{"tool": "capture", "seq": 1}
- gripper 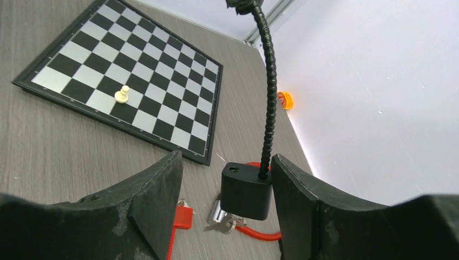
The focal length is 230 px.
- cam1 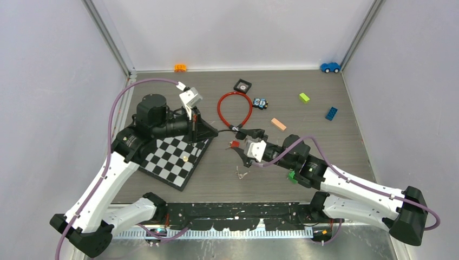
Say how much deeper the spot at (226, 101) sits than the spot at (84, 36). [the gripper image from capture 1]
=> 195 mm
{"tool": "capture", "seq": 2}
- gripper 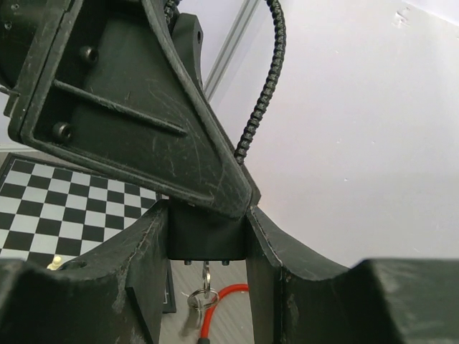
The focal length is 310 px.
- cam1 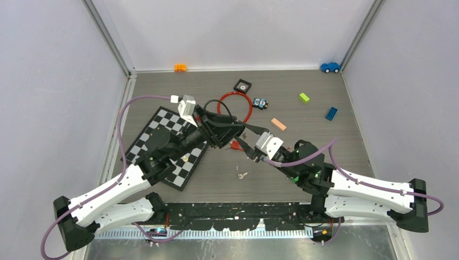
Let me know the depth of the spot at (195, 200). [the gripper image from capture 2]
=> 114 mm
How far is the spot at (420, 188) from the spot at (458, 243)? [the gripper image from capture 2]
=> 117 mm
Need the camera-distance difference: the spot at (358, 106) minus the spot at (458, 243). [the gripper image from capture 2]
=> 103 mm
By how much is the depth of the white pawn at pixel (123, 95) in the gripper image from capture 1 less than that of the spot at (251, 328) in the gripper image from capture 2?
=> 173 mm
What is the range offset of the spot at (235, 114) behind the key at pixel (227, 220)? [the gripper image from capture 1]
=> 184 mm
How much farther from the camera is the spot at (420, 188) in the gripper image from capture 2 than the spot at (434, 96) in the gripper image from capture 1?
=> 105 mm
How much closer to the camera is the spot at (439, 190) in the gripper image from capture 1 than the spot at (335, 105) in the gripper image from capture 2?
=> 218 mm
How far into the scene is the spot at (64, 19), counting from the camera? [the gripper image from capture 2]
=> 106 mm
